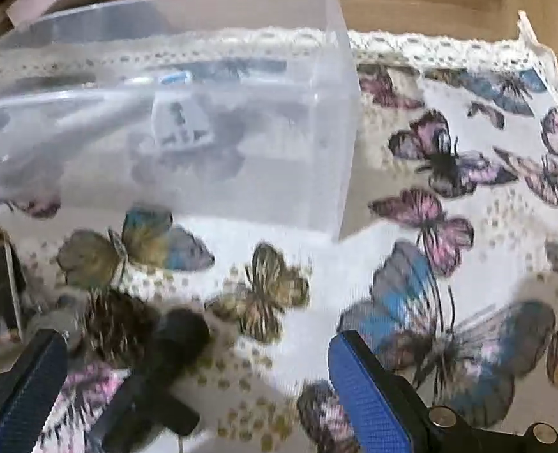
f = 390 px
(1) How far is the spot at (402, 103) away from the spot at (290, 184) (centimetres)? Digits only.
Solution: 15
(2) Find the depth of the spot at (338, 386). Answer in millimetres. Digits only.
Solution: 109
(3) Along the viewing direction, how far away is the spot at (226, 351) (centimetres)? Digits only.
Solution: 14
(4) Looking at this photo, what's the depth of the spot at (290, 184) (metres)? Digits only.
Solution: 0.17
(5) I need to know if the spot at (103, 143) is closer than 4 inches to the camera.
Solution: no
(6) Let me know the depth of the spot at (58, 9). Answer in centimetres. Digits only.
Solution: 29
